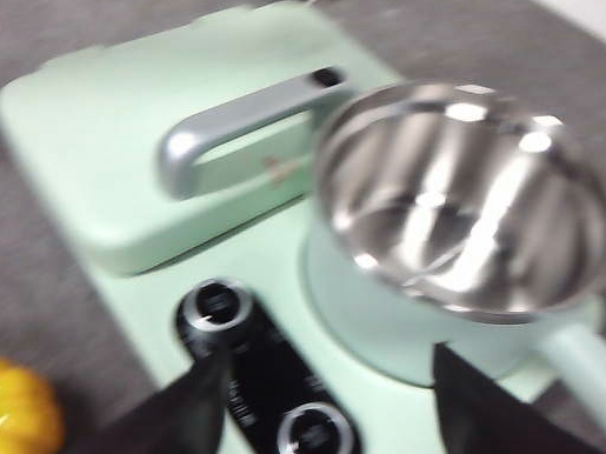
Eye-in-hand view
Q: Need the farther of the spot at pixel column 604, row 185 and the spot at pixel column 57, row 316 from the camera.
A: The spot at pixel column 57, row 316
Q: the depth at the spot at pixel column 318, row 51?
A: 41.2 cm
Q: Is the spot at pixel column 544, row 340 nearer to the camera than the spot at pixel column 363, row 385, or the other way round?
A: The spot at pixel column 544, row 340
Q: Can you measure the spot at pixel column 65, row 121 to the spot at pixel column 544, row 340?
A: 30.3 cm
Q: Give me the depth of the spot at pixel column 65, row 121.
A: 34.2 cm
